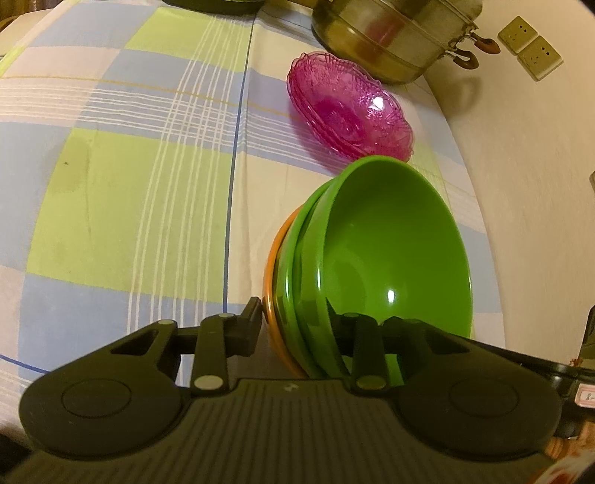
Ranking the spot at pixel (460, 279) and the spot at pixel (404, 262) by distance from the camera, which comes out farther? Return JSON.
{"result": "spot at pixel (404, 262)"}

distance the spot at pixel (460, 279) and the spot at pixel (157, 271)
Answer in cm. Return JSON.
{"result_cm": 23.5}

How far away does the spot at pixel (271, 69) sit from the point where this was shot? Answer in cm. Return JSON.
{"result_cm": 34.7}

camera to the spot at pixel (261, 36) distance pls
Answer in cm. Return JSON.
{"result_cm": 37.4}

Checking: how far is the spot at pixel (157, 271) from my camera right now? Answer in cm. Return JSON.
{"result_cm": 20.4}

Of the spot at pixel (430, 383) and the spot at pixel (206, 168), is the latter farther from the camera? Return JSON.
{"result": true}

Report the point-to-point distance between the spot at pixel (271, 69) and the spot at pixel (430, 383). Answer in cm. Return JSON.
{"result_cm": 40.6}

